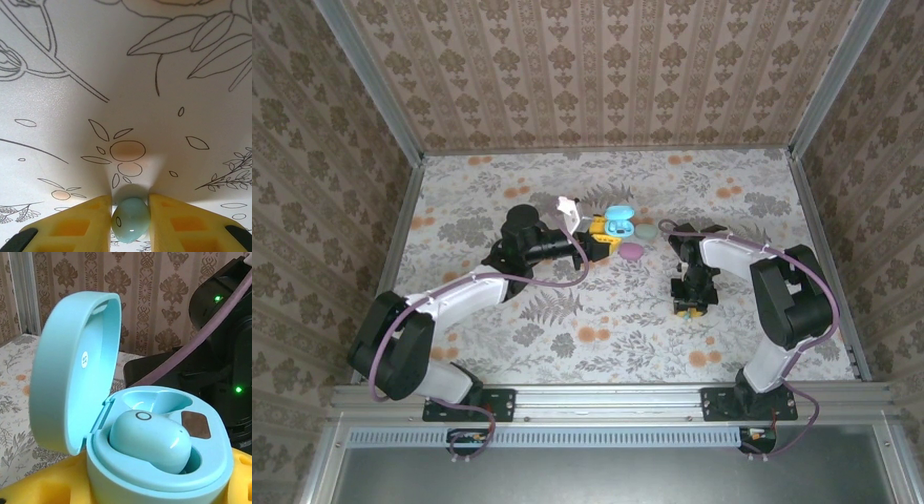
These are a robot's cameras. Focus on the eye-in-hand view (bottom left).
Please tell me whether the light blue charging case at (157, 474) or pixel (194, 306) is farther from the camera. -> Pixel (194, 306), it's more distant.
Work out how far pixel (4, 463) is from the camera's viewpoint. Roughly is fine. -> The camera is 16 inches from pixel (4, 463).
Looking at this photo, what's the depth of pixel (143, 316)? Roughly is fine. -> Close to 28 inches.
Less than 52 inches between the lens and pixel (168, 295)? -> yes
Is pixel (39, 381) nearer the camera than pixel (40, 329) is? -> yes
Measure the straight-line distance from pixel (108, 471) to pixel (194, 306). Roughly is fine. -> Best guess: 8 inches.
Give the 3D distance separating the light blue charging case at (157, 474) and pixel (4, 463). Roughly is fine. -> The distance is about 16 inches.
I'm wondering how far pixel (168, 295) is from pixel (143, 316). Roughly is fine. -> Roughly 3 inches.
